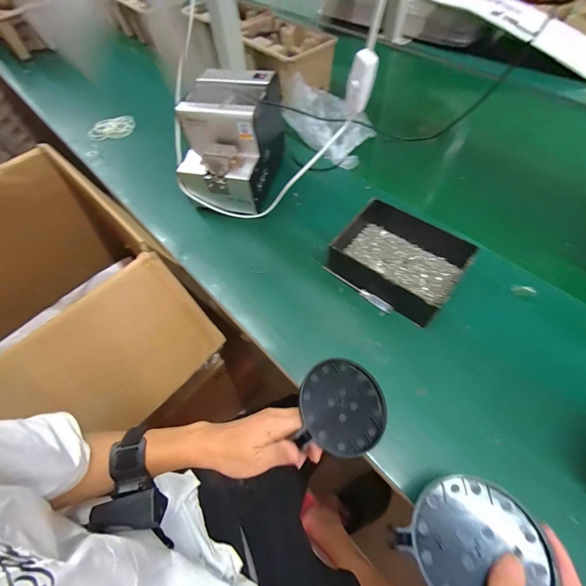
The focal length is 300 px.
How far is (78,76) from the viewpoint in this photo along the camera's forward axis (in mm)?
1046

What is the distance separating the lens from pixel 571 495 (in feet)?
1.041

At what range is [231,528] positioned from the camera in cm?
41.8

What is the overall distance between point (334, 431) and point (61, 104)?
1452mm

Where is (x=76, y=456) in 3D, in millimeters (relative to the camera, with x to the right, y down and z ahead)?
(-216, 163, 303)

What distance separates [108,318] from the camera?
407 mm

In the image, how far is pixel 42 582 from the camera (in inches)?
7.05

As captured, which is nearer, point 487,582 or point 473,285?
point 487,582

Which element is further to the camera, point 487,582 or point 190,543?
point 190,543

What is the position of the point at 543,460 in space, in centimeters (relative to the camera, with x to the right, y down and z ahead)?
(28.1, 18.7, 34.0)

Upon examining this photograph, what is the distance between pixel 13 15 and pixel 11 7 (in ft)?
0.119

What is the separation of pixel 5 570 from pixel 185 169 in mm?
470

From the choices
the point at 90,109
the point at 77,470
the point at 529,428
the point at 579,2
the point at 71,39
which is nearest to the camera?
the point at 77,470

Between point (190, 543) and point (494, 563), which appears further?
point (190, 543)

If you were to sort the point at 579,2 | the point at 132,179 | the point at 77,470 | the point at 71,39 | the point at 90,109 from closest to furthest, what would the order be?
the point at 77,470 < the point at 132,179 < the point at 71,39 < the point at 90,109 < the point at 579,2

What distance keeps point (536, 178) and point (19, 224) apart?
1.098 metres

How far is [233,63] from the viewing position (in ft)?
1.935

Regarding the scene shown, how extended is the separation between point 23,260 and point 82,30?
30.18 inches

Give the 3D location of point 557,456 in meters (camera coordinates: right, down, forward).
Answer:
(0.292, 0.181, 0.336)

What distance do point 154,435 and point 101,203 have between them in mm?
599

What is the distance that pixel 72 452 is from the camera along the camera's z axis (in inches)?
11.90

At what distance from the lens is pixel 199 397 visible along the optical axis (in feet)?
2.442

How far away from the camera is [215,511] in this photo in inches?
16.56
